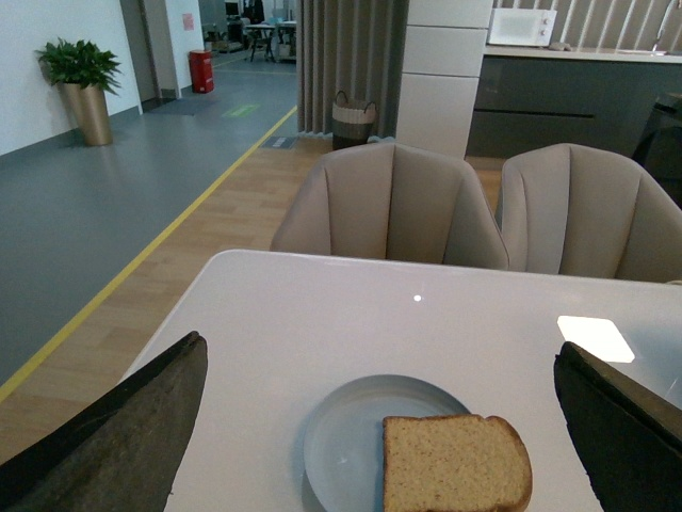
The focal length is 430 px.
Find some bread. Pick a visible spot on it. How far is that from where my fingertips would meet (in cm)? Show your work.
Where the fingertips would meet: pixel (378, 351), depth ≈ 10.2 cm
Bread: pixel (463, 463), depth ≈ 41.2 cm
Forward = object depth - fingertip depth = 41.2 - 10.2 = 31.0 cm
Right of the fingertips ≈ 11.0 cm
Down from the fingertips ≈ 17.5 cm
Distance = sqrt(forward^2 + right^2 + down^2) = sqrt(31.0^2 + 11.0^2 + 17.5^2) = 37.3 cm
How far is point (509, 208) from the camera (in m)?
0.879
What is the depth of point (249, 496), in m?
0.417
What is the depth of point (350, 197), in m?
0.874
